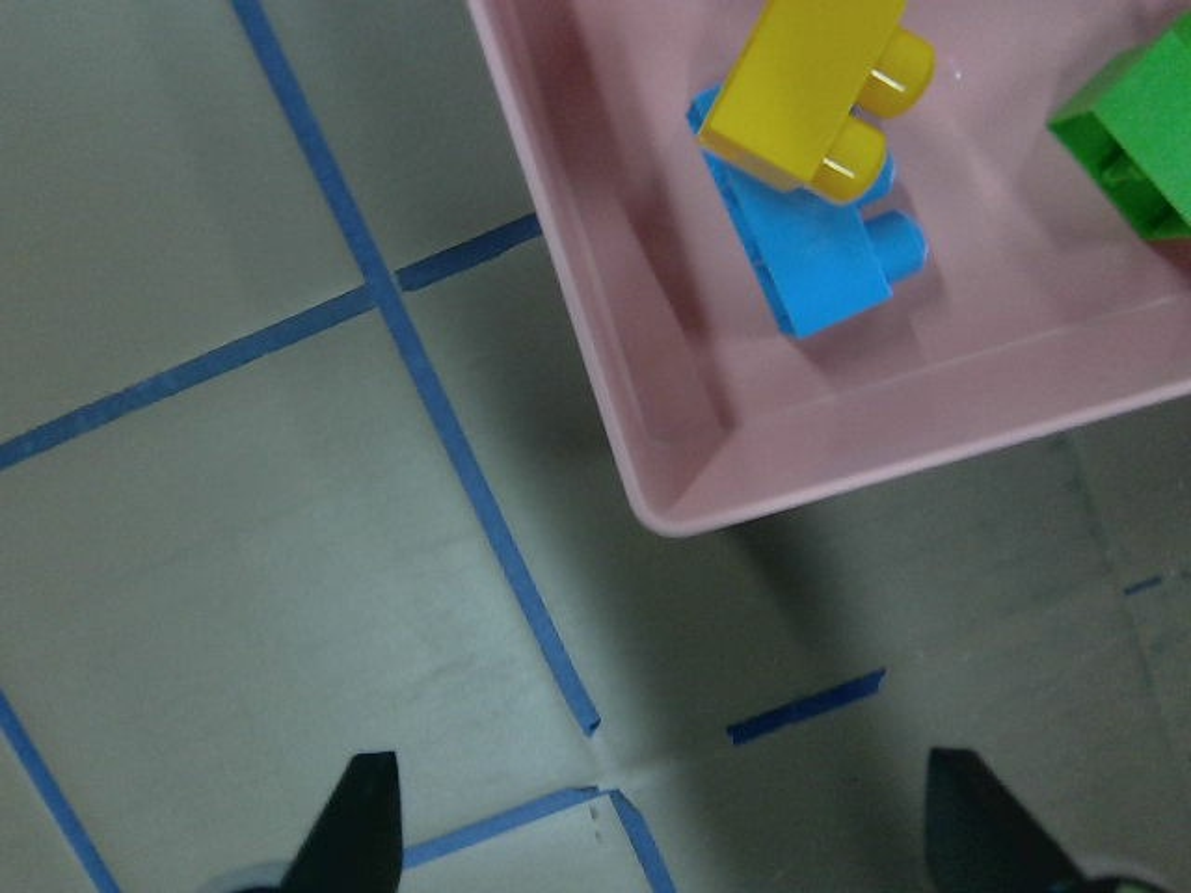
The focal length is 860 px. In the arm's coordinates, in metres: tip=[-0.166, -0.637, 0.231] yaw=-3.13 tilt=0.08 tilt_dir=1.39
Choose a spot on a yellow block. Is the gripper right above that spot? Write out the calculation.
Yellow block: at (821, 56)
Spot straight below the gripper: (636, 480)
Gap right in the picture: about 0.060 m
Gap up in the picture: about 0.160 m
Picture right, in the arm's axes = (cos(yaw), sin(yaw)) = (cos(-3.13), sin(-3.13)) = (-1.000, -0.012)
Picture up, in the arm's axes = (-sin(yaw), cos(yaw)) = (0.012, -1.000)
Move = gap right * picture right + gap up * picture up = 0.060 * (-1.000, -0.012) + 0.160 * (0.012, -1.000) = (-0.058, -0.161) m
Goal = tip + move = (-0.166, -0.637) + (-0.058, -0.161) = (-0.224, -0.798) m
Distance to move = sqrt((-0.058)^2 + (-0.161)^2) = 0.171 m
Lined up (within 0.02 m)? 0.171 >= 0.02, so no
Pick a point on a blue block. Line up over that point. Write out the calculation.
Blue block: at (825, 261)
Spot straight below the gripper: (636, 480)
Gap right in the picture: about 0.071 m
Gap up in the picture: about 0.095 m
Picture right, in the arm's axes = (cos(yaw), sin(yaw)) = (cos(-3.13), sin(-3.13)) = (-1.000, -0.012)
Picture up, in the arm's axes = (-sin(yaw), cos(yaw)) = (0.012, -1.000)
Move = gap right * picture right + gap up * picture up = 0.071 * (-1.000, -0.012) + 0.095 * (0.012, -1.000) = (-0.070, -0.096) m
Goal = tip + move = (-0.166, -0.637) + (-0.070, -0.096) = (-0.236, -0.733) m
Distance to move = sqrt((-0.070)^2 + (-0.096)^2) = 0.119 m
Lined up to begin with (within 0.02 m)? 0.119 >= 0.02, so no
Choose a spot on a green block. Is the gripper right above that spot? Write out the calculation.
Green block: at (1126, 125)
Spot straight below the gripper: (636, 480)
Gap right in the picture: about 0.174 m
Gap up in the picture: about 0.142 m
Picture right, in the arm's axes = (cos(yaw), sin(yaw)) = (cos(-3.13), sin(-3.13)) = (-1.000, -0.012)
Picture up, in the arm's axes = (-sin(yaw), cos(yaw)) = (0.012, -1.000)
Move = gap right * picture right + gap up * picture up = 0.174 * (-1.000, -0.012) + 0.142 * (0.012, -1.000) = (-0.172, -0.144) m
Goal = tip + move = (-0.166, -0.637) + (-0.172, -0.144) = (-0.338, -0.781) m
Distance to move = sqrt((-0.172)^2 + (-0.144)^2) = 0.224 m
Lined up (within 0.02 m)? 0.224 >= 0.02, so no
